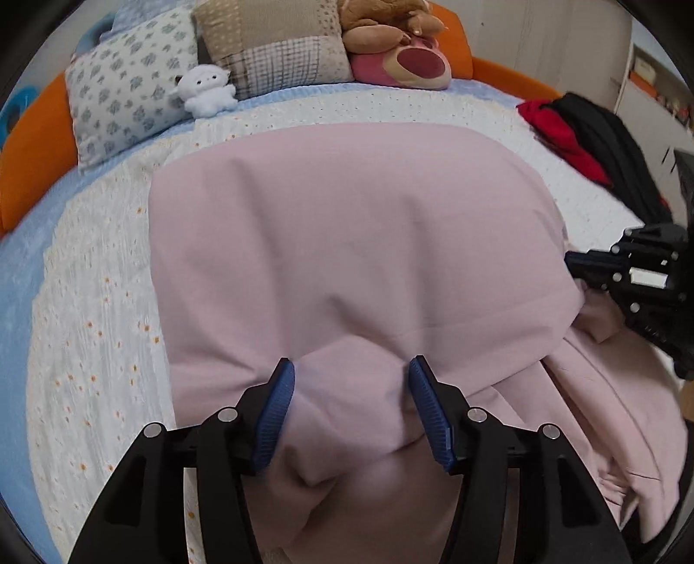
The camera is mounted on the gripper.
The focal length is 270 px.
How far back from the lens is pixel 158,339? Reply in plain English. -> Maybe 16 cm.
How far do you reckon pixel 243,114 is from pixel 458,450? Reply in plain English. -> My estimate is 60 cm.
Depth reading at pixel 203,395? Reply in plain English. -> Somewhere near 10 cm.
